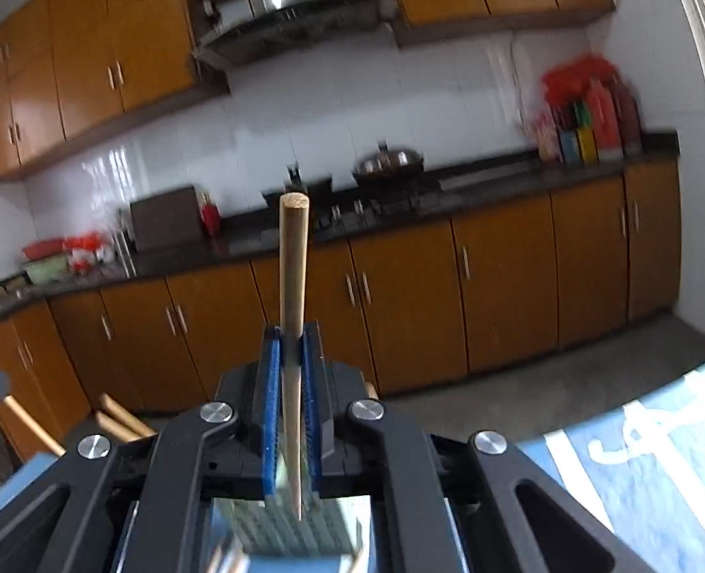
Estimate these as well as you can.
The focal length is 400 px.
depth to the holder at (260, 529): 0.4 m.
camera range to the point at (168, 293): 1.5 m.
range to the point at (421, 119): 1.8 m.
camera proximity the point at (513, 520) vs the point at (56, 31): The point at (513, 520).
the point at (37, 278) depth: 1.8 m.
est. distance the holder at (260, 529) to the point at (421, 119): 1.9 m.
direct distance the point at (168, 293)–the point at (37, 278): 1.1 m.
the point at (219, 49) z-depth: 1.4 m.
